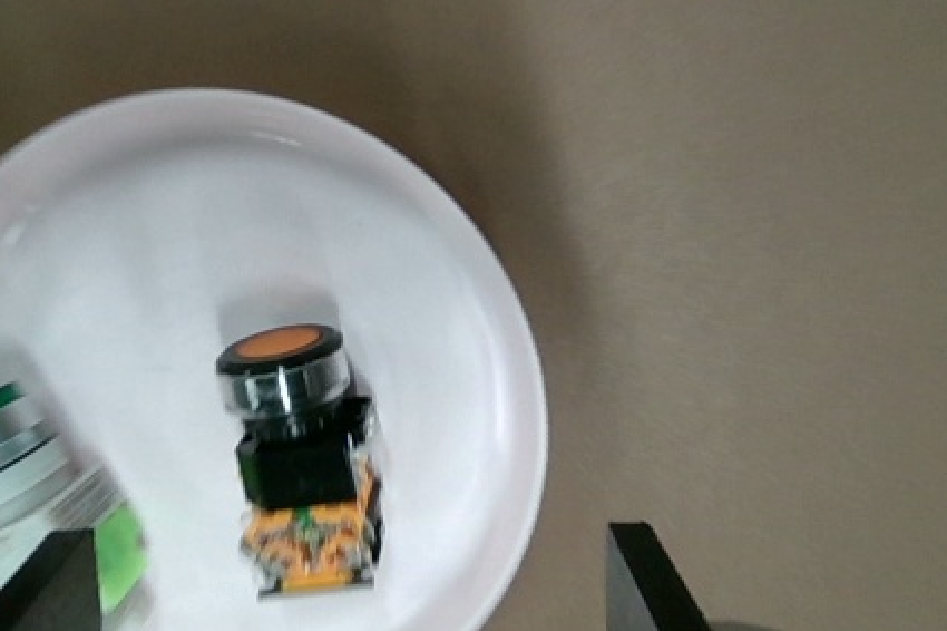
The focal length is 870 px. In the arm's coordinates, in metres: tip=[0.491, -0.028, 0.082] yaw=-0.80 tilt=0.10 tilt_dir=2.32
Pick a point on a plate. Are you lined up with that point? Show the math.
Plate: at (168, 224)
Spot straight below the gripper: (398, 403)
Offset right in the picture ≈ -0.064 m
Offset up in the picture ≈ 0.051 m
Picture right, in the arm's axes = (cos(yaw), sin(yaw)) = (cos(-0.80), sin(-0.80)) = (0.697, -0.717)
Picture up, in the arm's axes = (-sin(yaw), cos(yaw)) = (0.717, 0.697)
Move = offset right · picture right + offset up · picture up = -0.064 · (0.697, -0.717) + 0.051 · (0.717, 0.697) = (-0.008, 0.081) m
Goal = tip + move = (0.491, -0.028) + (-0.008, 0.081) = (0.483, 0.053) m
Length of the move = √((-0.008)² + 0.081²) = 0.081 m
Lined up (within 0.02 m)? 0.081 ≥ 0.02, so no
